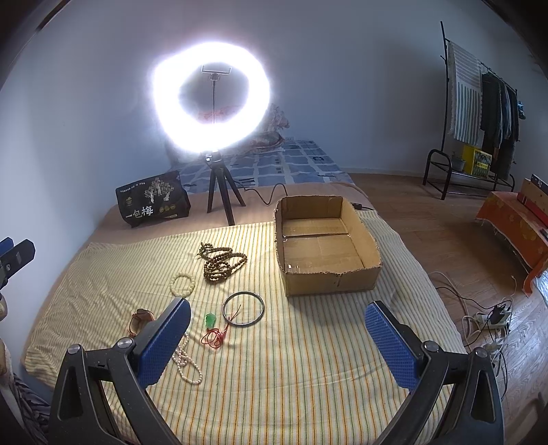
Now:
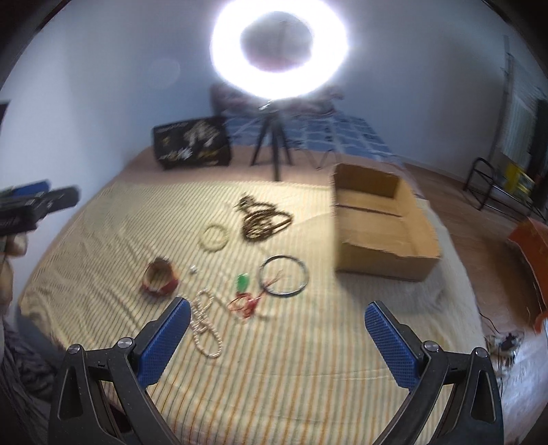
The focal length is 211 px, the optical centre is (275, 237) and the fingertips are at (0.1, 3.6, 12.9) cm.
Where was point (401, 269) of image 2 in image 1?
[346, 283]
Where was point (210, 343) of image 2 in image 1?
[192, 373]
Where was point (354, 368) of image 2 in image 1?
[315, 376]
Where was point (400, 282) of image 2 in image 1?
[350, 294]
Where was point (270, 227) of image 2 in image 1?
[228, 269]
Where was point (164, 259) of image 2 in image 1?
[145, 310]
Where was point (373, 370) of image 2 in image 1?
[334, 375]
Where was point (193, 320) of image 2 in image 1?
[175, 356]
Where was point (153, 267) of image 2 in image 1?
[136, 317]
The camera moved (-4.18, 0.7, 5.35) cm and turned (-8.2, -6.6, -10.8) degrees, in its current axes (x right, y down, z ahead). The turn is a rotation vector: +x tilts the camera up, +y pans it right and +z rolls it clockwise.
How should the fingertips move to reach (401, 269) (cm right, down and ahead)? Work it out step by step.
Same point in image 1: (346, 283)
Lens distortion: too large to triangulate
Estimated depth ≈ 25.9 cm
Right of the camera ≈ 17.8 cm
Down from the camera ≈ 4.5 cm
Offset = (right, down, depth) - fingertips = (17.8, 4.5, 25.9) - (0.1, 3.6, 12.9) = (17.7, 0.9, 13.0) cm
Between the fingers? no
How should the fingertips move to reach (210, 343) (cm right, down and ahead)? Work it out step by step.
Same point in image 1: (192, 373)
Lens distortion: too large to triangulate
Estimated depth ≈ 21.9 cm
Right of the camera ≈ -7.8 cm
Down from the camera ≈ 12.6 cm
Offset = (right, down, depth) - fingertips = (-7.8, 12.6, 21.9) - (0.1, 3.6, 12.9) = (-7.9, 9.0, 9.0) cm
Between the fingers? no
